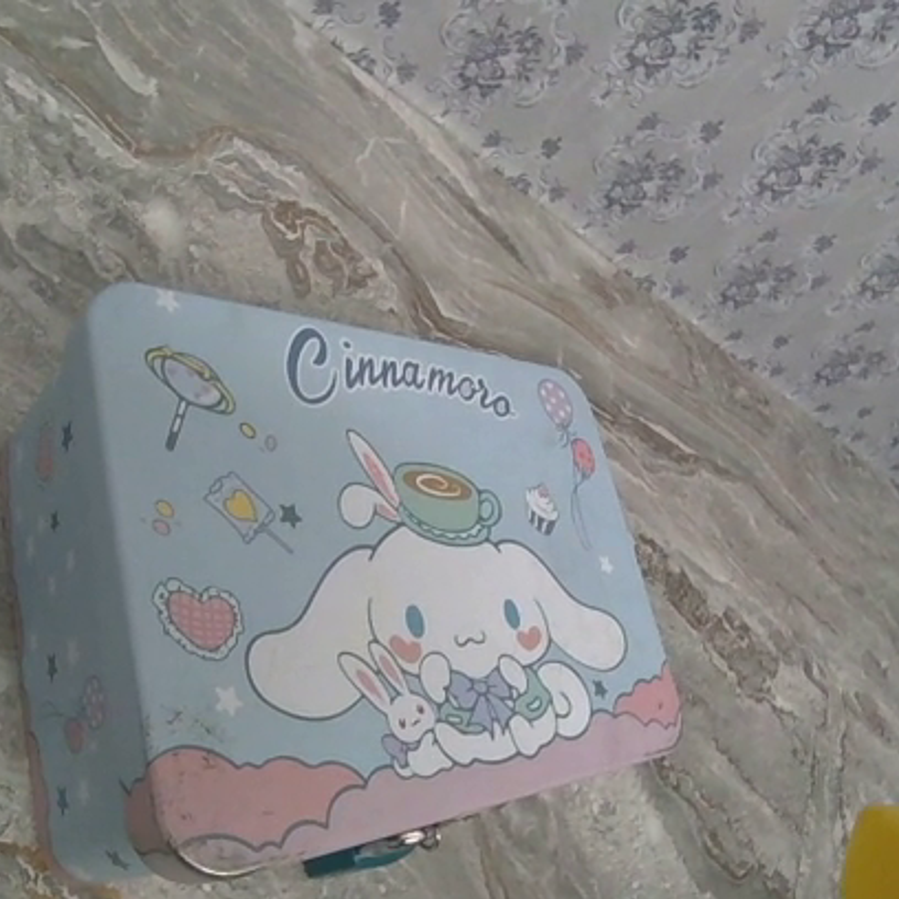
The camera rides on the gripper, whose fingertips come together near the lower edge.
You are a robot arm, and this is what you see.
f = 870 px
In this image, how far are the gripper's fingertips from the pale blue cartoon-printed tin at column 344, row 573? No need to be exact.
approx. 11 cm

